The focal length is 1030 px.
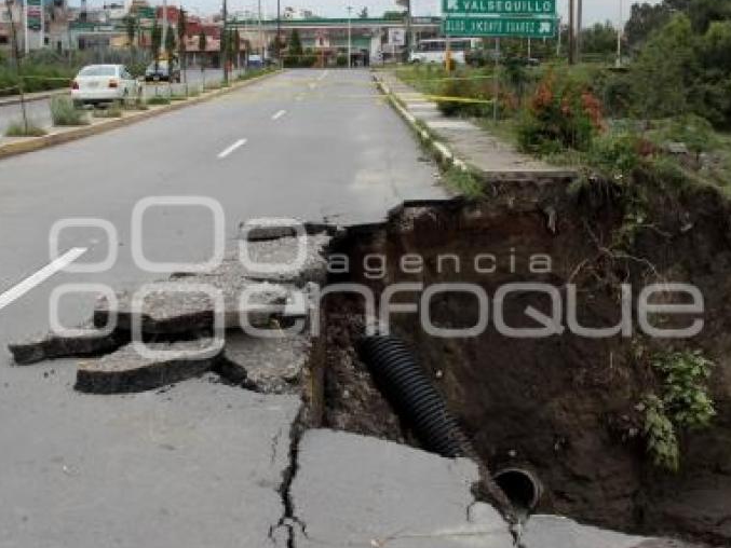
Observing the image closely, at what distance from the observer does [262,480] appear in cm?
448

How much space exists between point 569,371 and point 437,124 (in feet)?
36.6

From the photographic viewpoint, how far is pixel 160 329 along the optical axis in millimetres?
5850

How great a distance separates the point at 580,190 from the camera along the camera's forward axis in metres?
11.1

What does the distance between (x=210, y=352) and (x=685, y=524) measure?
581cm

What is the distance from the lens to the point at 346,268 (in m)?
9.61

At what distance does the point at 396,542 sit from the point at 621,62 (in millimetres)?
37127

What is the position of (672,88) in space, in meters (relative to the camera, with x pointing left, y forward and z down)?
(-6.87, 23.23, -4.15)

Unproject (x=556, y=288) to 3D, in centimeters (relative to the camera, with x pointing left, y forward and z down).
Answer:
(-200, 1080, 15)

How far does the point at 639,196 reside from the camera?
11152 millimetres

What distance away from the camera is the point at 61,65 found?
53.7 metres

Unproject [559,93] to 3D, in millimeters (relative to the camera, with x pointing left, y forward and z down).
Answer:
(-2624, 13972, -2441)

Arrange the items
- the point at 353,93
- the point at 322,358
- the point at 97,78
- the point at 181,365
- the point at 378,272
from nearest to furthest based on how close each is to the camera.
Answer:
the point at 181,365, the point at 322,358, the point at 378,272, the point at 97,78, the point at 353,93

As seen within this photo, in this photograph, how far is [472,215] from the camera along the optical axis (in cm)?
1081

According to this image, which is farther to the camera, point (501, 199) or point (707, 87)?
point (707, 87)

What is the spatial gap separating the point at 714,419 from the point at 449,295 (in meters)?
2.93

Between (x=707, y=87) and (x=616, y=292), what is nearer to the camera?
(x=616, y=292)

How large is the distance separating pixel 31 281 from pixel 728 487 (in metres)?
6.78

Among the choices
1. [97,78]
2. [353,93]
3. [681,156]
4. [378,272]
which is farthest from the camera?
[353,93]

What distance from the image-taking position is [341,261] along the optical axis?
9.64 metres

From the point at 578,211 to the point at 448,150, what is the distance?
12.3 feet

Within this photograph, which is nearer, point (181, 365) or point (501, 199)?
point (181, 365)

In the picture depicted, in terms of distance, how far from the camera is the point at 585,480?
9887mm
